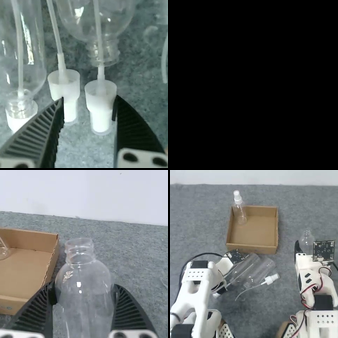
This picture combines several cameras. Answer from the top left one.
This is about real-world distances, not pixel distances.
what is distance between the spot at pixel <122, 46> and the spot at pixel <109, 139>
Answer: 8.9 centimeters
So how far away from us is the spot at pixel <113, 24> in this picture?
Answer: 11.7 centimeters
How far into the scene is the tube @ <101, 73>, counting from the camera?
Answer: 12.5 centimeters
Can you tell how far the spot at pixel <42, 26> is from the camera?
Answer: 12.0 centimeters
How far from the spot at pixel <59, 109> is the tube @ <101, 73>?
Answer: 4.0 centimeters
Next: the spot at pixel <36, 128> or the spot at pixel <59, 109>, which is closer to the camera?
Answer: The spot at pixel <36, 128>
